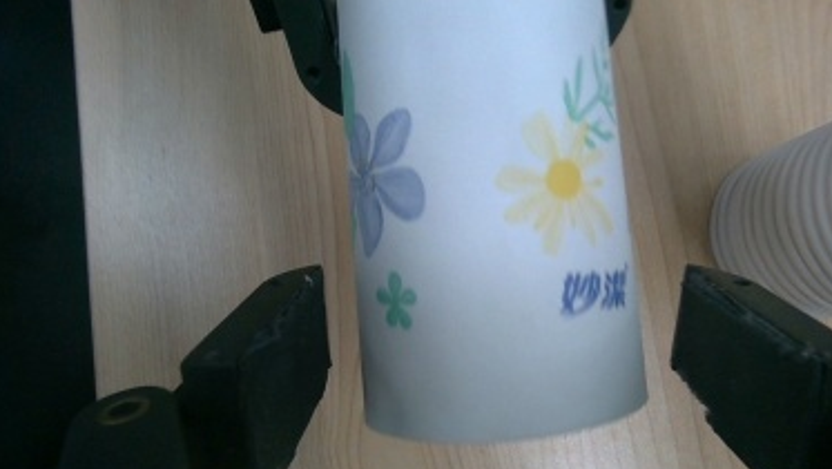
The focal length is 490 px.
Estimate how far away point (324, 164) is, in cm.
19.1
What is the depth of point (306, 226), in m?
0.187
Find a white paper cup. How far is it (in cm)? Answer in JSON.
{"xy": [502, 353], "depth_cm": 7.5}
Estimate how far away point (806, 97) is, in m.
0.223
